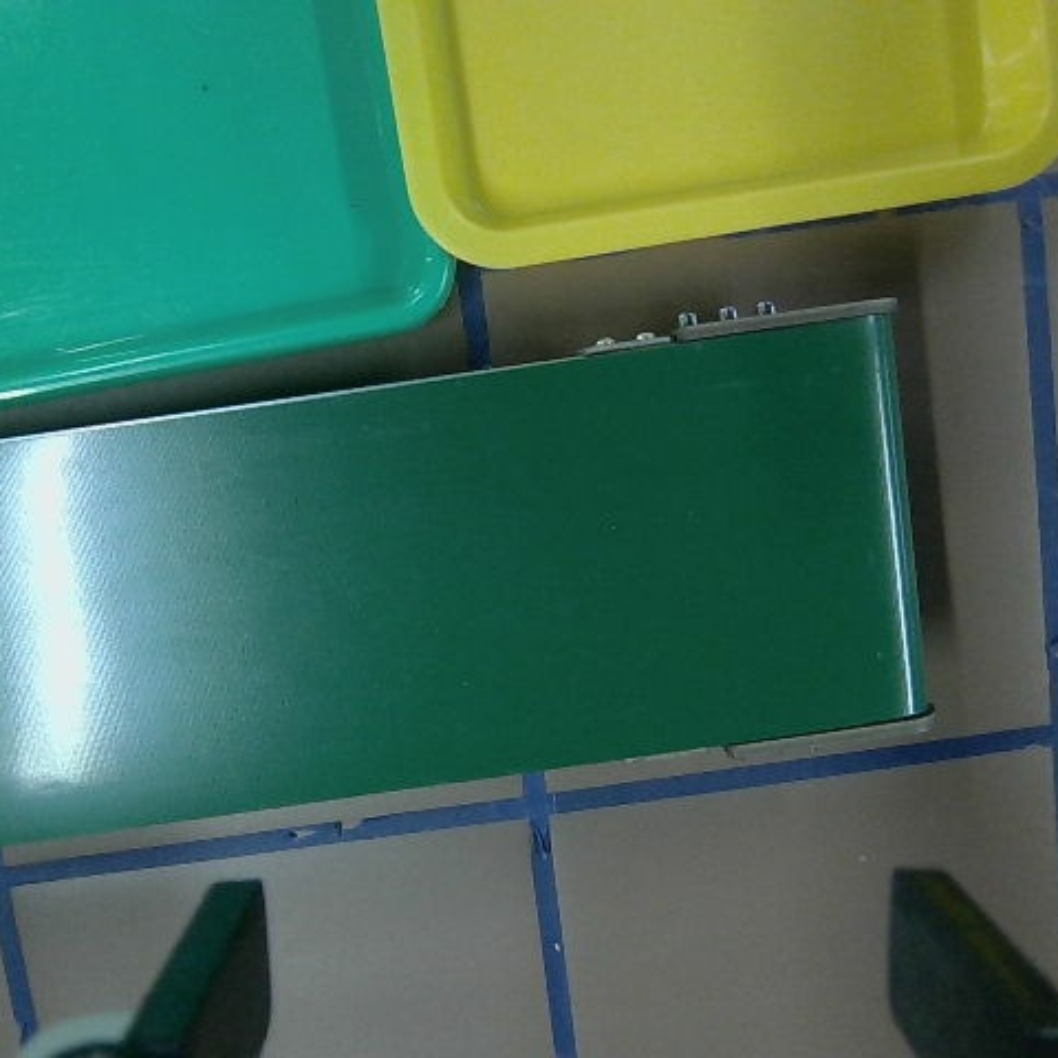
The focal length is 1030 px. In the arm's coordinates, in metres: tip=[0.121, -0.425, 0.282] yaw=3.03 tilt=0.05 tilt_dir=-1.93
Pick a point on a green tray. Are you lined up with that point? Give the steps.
Green tray: at (73, 192)
Where the gripper would land: (524, 646)
Error right in the image ≈ -0.178 m
Error up in the image ≈ 0.182 m
Image right, in the arm's axes = (cos(yaw), sin(yaw)) = (cos(3.03), sin(3.03)) = (-0.994, 0.111)
Image up, in the arm's axes = (-sin(yaw), cos(yaw)) = (-0.111, -0.994)
Move = error right × image right + error up × image up = -0.178 × (-0.994, 0.111) + 0.182 × (-0.111, -0.994) = (0.157, -0.201) m
New position = tip + move = (0.121, -0.425) + (0.157, -0.201) = (0.278, -0.626) m
Length of the move = √(0.157² + (-0.201)²) = 0.255 m
Lined up (within 0.02 m)? 0.255 ≥ 0.02, so no
